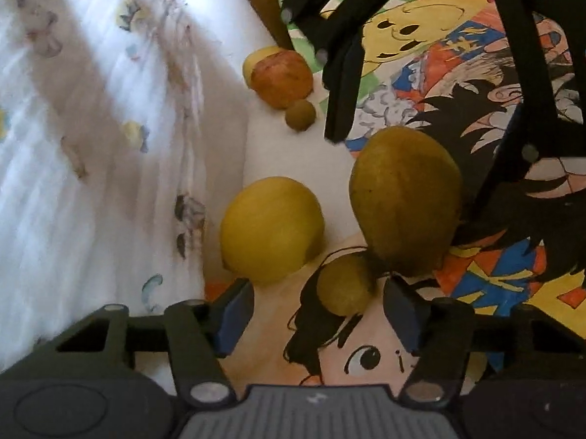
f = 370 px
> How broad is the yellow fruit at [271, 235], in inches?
2.4 inches
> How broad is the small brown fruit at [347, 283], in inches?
1.1 inches
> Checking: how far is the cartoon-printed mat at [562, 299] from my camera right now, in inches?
4.6 inches
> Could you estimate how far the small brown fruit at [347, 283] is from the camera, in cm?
16.2 centimeters
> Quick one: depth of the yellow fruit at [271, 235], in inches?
7.3 inches
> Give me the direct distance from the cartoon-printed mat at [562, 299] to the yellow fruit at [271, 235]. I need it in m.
0.140 meters
